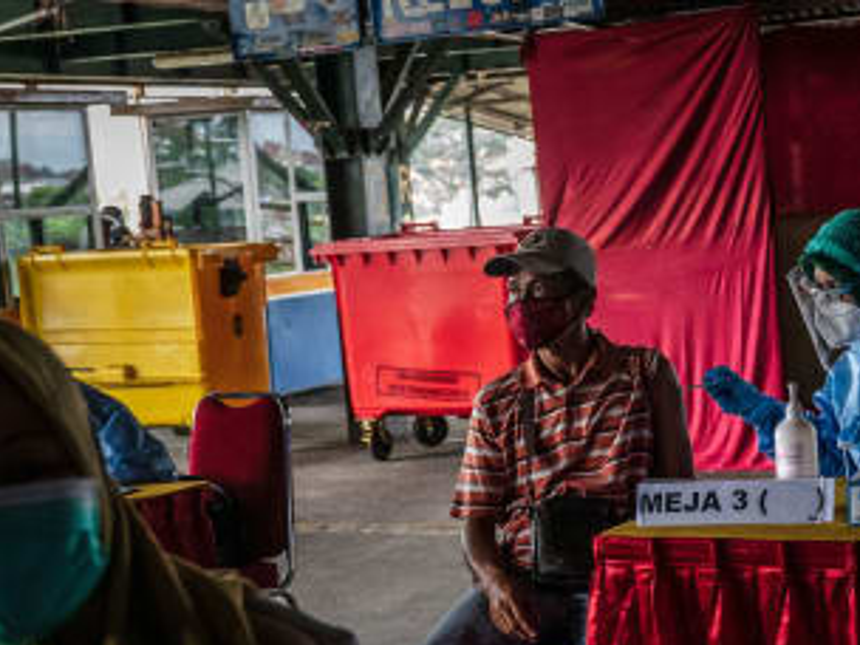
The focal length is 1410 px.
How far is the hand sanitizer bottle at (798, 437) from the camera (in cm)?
317.2
